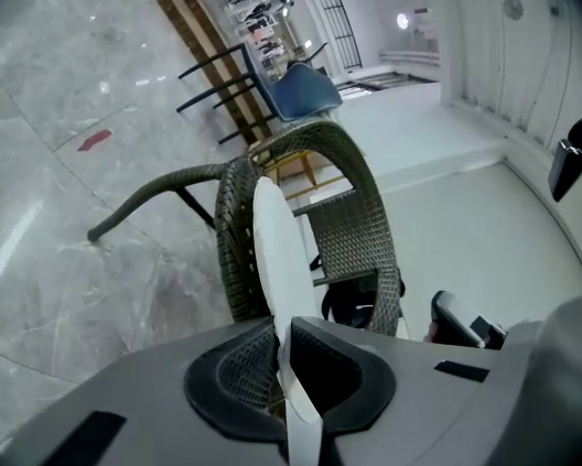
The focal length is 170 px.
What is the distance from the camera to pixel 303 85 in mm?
831

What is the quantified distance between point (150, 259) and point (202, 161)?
53.5cm

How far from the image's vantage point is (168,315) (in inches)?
15.71

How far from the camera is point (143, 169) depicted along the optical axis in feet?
1.327

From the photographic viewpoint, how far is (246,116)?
1.229 m

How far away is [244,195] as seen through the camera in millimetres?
172

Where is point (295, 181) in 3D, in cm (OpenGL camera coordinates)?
(5.0, 49.2, -153.6)

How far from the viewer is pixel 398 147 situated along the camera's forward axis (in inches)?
51.15

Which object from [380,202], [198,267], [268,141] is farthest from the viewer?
[198,267]

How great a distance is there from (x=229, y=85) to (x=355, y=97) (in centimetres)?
304.1

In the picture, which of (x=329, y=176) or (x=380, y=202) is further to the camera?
(x=329, y=176)

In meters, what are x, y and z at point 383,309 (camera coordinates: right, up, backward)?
(0.261, -0.213, -0.416)

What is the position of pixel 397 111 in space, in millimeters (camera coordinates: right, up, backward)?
(1415, 1583, -1706)

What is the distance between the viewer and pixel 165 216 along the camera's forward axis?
0.487 metres

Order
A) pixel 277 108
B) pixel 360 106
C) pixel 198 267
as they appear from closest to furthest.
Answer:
1. pixel 198 267
2. pixel 277 108
3. pixel 360 106

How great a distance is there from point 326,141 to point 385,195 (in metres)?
1.195

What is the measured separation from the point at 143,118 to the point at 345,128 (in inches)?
81.37

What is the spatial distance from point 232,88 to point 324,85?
0.735 metres

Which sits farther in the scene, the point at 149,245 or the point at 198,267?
the point at 198,267

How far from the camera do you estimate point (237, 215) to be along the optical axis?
14.3 cm

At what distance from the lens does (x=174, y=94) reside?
1.854 ft

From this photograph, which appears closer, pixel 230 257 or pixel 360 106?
pixel 230 257

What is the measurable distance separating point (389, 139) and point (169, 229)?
6.306ft
